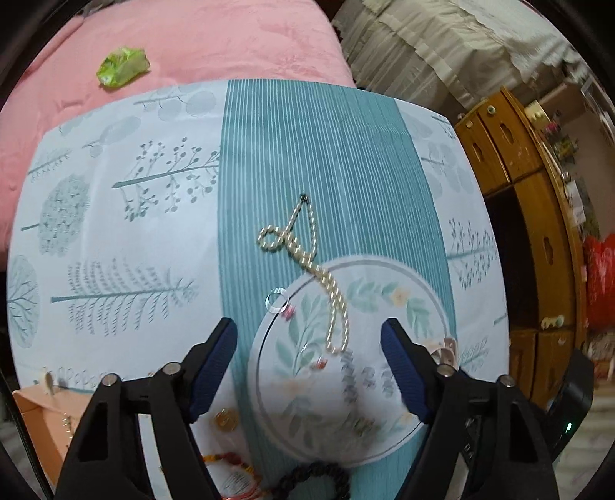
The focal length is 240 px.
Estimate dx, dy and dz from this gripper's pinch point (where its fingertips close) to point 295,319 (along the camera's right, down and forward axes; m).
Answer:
(-0.008, 0.010, 0.047)

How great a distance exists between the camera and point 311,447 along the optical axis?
0.16m

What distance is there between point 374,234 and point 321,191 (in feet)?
0.20

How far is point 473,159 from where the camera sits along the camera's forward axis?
682 mm

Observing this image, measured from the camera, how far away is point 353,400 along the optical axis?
174mm

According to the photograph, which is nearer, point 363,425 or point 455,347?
point 363,425

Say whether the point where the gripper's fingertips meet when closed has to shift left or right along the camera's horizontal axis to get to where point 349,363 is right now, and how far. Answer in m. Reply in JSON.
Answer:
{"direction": "right", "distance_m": 0.036}

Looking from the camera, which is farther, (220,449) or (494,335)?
(494,335)

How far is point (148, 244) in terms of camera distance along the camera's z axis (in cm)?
15.8

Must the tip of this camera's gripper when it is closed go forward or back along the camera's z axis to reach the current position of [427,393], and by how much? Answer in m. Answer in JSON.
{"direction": "back", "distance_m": 0.066}

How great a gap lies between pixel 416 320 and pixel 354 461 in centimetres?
15.2

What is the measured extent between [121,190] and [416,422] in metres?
0.36

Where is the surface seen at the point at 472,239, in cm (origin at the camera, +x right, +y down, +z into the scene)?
(21.8, -2.9, 25.3)

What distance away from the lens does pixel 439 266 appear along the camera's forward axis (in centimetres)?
22.6

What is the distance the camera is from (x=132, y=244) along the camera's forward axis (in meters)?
0.15

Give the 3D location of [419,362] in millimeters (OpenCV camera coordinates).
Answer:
(44, 40, 79)

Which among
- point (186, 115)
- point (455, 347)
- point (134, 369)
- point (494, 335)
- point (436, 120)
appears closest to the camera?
point (134, 369)

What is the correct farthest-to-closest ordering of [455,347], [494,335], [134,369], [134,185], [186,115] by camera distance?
[494,335] → [455,347] → [186,115] → [134,185] → [134,369]

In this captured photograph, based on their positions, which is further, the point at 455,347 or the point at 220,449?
the point at 455,347

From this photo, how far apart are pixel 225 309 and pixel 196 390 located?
0.329 feet

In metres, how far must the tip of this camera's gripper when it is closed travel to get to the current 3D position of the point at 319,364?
0.07

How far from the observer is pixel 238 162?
0.19 m

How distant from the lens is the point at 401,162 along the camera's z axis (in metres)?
0.24

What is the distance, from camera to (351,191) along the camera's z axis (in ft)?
0.70

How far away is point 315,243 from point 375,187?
9.1 cm

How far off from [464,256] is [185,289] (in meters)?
0.29

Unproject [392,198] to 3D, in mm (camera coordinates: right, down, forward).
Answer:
(88, -64, 226)
